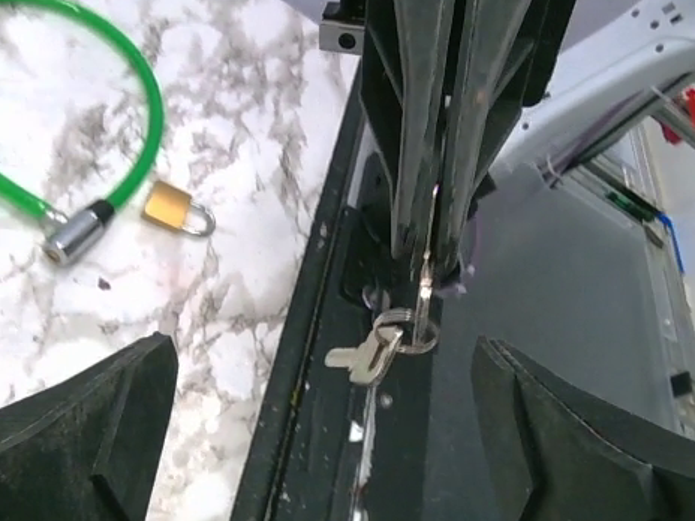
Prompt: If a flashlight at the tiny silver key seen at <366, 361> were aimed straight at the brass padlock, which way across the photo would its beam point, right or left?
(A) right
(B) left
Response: (B) left

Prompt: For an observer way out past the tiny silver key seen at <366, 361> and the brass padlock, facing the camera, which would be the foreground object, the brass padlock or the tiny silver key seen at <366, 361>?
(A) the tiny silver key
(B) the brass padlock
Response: (B) the brass padlock

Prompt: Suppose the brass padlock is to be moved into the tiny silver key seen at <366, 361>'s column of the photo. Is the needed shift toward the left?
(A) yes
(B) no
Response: (B) no

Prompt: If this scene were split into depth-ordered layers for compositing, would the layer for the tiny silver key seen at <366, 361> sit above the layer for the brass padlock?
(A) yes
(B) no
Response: (A) yes

